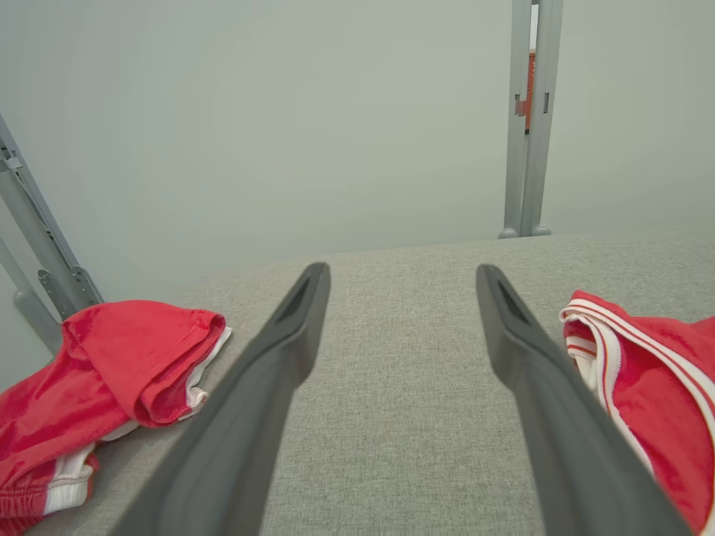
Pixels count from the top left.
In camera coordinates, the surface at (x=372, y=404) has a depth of 0.25 metres.
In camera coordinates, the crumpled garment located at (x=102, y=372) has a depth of 0.28 metres.
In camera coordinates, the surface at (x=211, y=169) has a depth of 0.74 metres.
